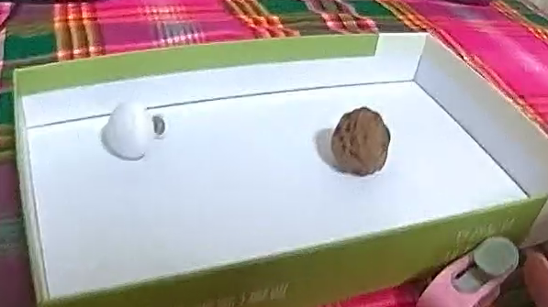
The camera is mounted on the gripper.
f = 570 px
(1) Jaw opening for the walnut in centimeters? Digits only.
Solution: 2.7
